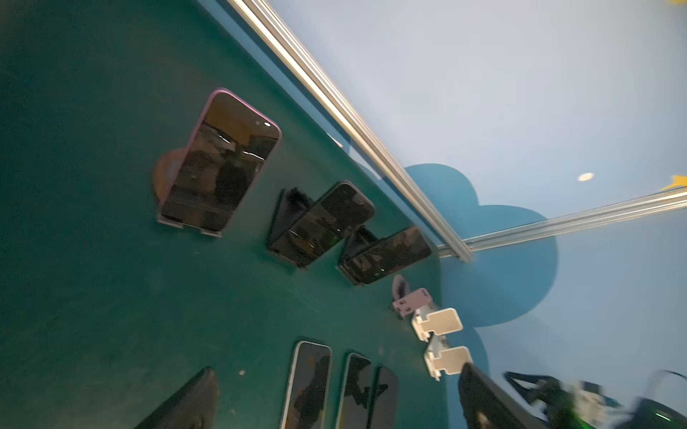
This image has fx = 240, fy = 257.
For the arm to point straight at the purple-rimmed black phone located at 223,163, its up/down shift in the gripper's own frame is 3.6 cm up.
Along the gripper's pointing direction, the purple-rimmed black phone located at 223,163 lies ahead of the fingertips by 17.1 cm.
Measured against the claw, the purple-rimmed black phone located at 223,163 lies left.
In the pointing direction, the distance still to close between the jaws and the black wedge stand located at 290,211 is 29.8 cm.
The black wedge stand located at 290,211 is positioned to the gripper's left.
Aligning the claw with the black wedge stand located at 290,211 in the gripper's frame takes 8.0 cm left and 6.6 cm down.
